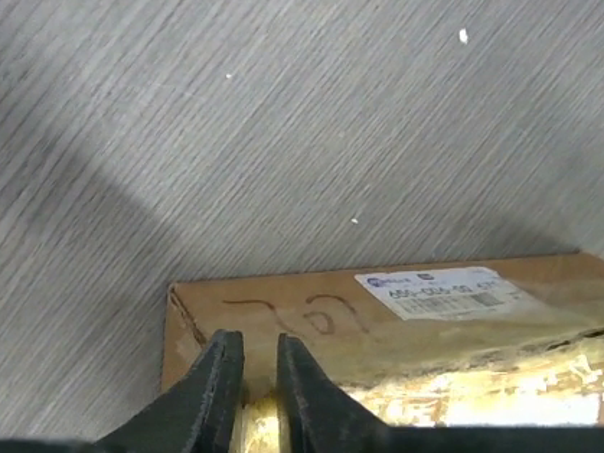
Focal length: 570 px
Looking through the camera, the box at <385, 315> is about 20.0 cm away.
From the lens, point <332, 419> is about 8.5 cm away.
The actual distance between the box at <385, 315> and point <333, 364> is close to 4.2 cm.
